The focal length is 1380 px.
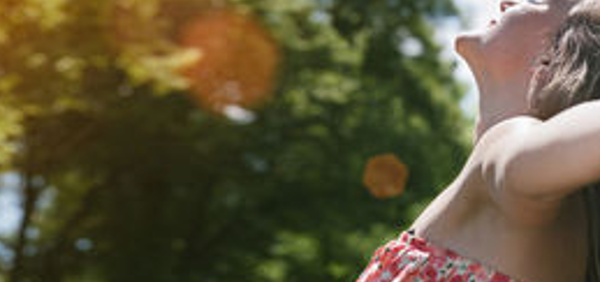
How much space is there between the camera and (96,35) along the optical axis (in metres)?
13.9

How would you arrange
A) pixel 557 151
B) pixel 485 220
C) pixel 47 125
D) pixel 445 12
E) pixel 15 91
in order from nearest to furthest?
pixel 557 151, pixel 485 220, pixel 15 91, pixel 47 125, pixel 445 12

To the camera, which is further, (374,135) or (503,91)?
(374,135)

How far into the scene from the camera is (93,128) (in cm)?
1883

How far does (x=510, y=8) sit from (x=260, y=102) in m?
16.7

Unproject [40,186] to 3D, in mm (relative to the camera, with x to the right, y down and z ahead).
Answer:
(-3614, 629, 19211)

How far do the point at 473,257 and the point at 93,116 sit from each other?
16605mm

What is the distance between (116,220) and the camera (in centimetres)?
2049

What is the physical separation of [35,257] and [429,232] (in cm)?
1783

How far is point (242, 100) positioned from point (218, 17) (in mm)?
2083

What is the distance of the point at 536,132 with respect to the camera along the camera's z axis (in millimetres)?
2118

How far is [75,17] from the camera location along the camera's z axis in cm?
1317

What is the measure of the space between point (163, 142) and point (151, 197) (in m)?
1.68

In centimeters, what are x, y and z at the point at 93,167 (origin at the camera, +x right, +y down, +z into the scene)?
(-298, 38, 1991)

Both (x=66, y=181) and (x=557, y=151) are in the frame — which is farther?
(x=66, y=181)

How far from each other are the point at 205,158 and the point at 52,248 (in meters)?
2.63

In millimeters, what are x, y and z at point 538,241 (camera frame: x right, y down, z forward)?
(439, 185, 2529)

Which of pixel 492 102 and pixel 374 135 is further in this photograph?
pixel 374 135

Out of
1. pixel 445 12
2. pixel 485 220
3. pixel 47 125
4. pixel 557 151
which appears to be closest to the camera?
pixel 557 151

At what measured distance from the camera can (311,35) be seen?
66.4ft

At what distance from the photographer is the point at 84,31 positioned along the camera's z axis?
13.7m

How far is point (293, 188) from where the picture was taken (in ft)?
67.1

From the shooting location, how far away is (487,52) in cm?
276
